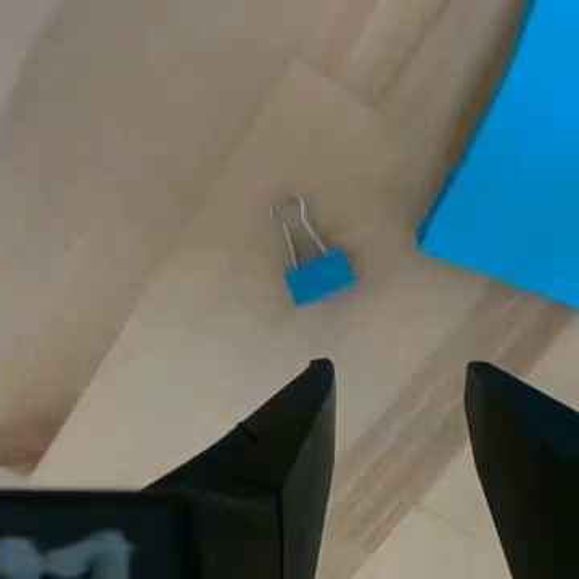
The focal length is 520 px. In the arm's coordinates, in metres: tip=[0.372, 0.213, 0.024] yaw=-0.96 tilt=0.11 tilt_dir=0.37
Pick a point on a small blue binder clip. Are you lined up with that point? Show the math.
Small blue binder clip: pixel (314, 275)
Spot straight below the gripper: (387, 338)
Error right in the picture ≈ -0.018 m
Error up in the picture ≈ 0.018 m
Picture right, in the arm's axes = (cos(yaw), sin(yaw)) = (cos(-0.96), sin(-0.96)) = (0.574, -0.819)
Picture up, in the arm's axes = (-sin(yaw), cos(yaw)) = (0.819, 0.574)
Move = error right × picture right + error up × picture up = -0.018 × (0.574, -0.819) + 0.018 × (0.819, 0.574) = (0.004, 0.025) m
Goal = tip + move = (0.372, 0.213) + (0.004, 0.025) = (0.376, 0.238) m
Length of the move = √(0.004² + 0.025²) = 0.025 m
Lined up (within 0.02 m)? 0.025 ≥ 0.02, so no
